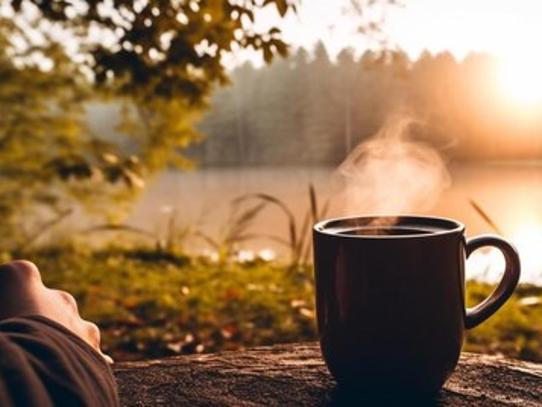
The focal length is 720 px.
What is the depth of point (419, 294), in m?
0.41
